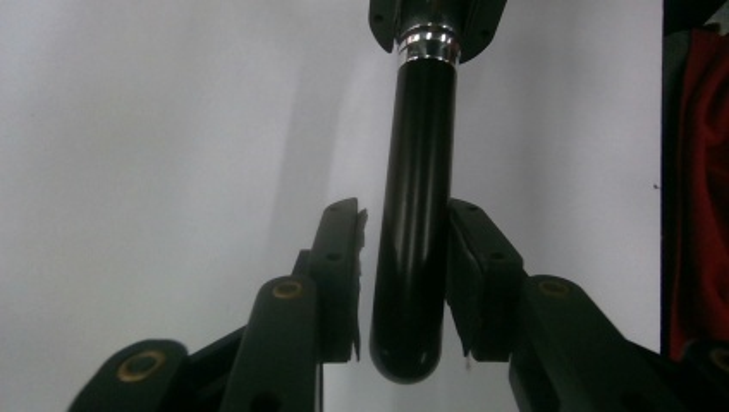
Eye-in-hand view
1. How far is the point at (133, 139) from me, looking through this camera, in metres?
Somewhere near 0.154 m.
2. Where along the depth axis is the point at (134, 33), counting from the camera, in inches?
Roughly 6.5 in from the viewpoint.
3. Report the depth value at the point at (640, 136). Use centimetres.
Maybe 17.0 cm.
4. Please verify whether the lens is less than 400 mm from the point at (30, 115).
Yep.
